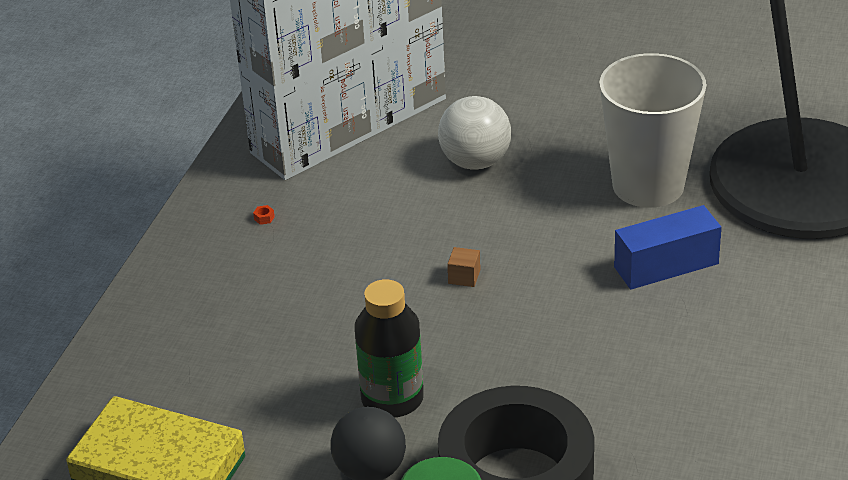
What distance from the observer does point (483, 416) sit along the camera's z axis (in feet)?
4.454

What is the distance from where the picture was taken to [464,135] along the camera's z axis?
5.311 ft

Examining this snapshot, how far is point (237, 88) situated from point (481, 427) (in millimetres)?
1622

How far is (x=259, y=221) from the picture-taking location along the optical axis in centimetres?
161.3

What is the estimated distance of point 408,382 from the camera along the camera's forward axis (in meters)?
1.404

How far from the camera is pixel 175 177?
2.729 m

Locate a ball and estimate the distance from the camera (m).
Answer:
(368, 444), 1.333 m

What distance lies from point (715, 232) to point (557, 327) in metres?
0.158

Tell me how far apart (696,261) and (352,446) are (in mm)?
371

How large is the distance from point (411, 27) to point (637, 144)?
25.3 cm

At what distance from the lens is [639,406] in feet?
4.658

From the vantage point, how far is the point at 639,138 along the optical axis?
1.551 metres

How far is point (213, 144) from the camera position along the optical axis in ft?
5.613

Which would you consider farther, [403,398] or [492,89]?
[492,89]

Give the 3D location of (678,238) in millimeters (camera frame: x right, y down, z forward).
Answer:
(212, -1, 1511)

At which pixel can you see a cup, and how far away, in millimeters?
[651,137], 1547 millimeters

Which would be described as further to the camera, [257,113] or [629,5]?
[629,5]

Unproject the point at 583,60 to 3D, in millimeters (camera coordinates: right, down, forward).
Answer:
(158, -177, 1791)
